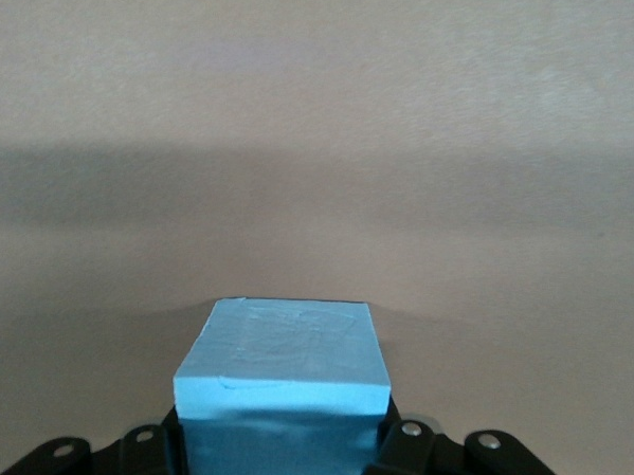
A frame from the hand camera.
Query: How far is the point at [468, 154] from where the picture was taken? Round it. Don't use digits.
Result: Fifteen centimetres.
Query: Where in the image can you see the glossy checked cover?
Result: Not in frame.
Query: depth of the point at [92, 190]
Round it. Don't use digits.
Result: Sixteen centimetres.
